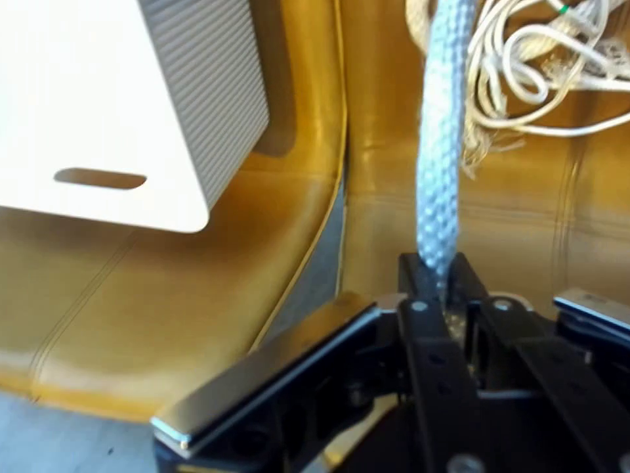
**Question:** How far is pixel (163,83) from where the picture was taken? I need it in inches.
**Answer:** 12.3

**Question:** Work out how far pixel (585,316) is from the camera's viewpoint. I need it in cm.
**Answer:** 11.8

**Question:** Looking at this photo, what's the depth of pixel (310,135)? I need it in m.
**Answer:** 0.468

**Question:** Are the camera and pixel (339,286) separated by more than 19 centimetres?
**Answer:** Yep.

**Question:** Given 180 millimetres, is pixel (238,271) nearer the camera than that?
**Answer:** Nope.

